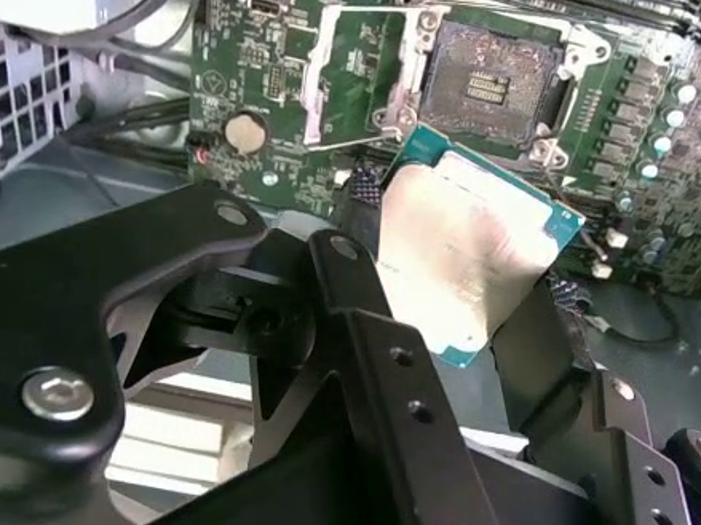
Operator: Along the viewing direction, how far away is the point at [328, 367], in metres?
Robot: 0.090 m
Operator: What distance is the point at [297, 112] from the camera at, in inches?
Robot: 12.9 in
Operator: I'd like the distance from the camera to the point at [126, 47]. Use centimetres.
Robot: 33.6 cm
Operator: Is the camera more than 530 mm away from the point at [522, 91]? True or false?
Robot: false
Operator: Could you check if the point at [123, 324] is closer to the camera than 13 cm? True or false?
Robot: true
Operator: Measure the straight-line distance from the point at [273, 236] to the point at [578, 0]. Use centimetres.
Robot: 23.3 cm
